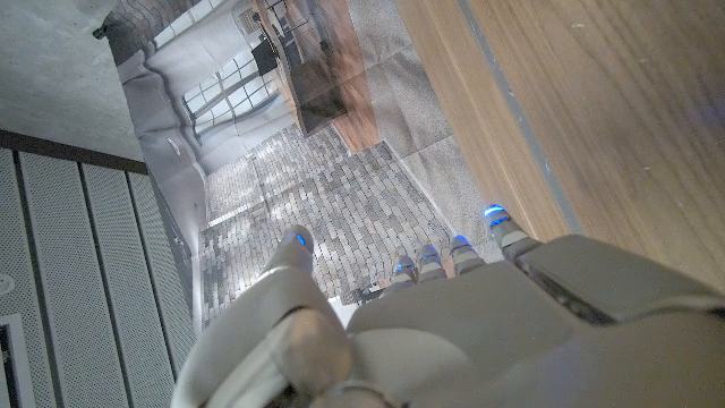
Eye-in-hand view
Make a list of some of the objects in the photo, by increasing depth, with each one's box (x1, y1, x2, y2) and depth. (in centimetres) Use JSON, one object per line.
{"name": "black monitor", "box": [251, 39, 278, 76], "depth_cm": 67.2}
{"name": "window", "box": [184, 50, 278, 138], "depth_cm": 69.9}
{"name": "window", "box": [154, 0, 221, 48], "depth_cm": 73.5}

